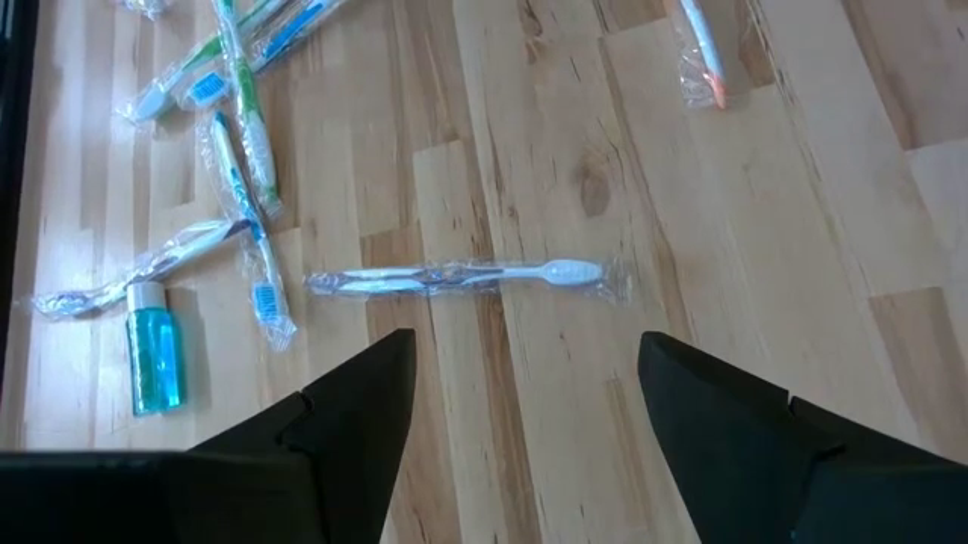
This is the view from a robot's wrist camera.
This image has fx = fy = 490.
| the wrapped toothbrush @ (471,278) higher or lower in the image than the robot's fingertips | higher |
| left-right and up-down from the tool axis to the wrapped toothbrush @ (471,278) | left: 20 millimetres and down: 46 millimetres |
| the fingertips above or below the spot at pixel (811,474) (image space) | above |
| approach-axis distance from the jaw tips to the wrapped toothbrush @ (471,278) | 178 millimetres |
